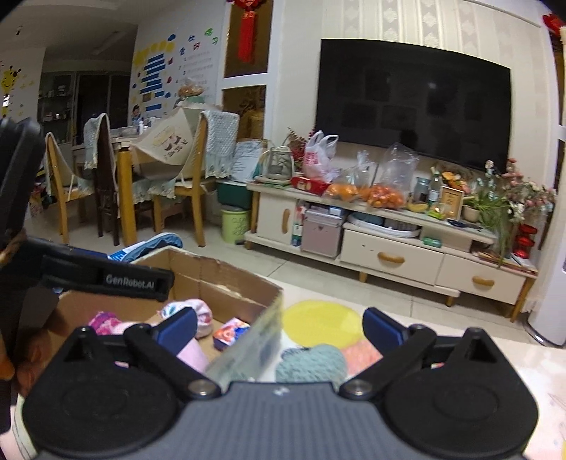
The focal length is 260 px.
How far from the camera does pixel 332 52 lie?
46.53 inches

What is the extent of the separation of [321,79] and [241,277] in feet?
4.578

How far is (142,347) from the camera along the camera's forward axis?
0.234 ft

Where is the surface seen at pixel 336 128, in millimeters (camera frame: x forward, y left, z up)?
(1335, -291, 660)

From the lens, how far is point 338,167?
53.38 inches

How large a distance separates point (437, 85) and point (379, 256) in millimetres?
970

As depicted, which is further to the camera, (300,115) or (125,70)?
(125,70)

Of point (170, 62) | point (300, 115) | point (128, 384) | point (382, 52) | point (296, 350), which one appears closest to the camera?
point (128, 384)

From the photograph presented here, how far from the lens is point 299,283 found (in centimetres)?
125.9

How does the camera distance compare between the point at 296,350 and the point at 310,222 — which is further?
the point at 310,222

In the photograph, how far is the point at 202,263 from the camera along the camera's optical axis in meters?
0.353

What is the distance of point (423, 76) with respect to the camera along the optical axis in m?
1.022

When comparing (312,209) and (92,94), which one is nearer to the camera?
(312,209)

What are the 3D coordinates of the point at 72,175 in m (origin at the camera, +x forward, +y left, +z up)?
(1.353, 1.483, 0.511)

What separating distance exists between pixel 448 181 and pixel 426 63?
660 millimetres

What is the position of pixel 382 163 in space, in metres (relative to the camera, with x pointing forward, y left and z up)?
(1.158, -0.475, 0.408)

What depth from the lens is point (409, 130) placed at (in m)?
1.165

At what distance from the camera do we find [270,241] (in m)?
1.482

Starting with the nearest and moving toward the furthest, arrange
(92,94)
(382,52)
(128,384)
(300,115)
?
(128,384) → (382,52) → (300,115) → (92,94)

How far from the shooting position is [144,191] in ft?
4.968

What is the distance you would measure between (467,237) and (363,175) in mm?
592

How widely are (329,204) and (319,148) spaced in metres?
0.292

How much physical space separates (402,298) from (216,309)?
1070mm
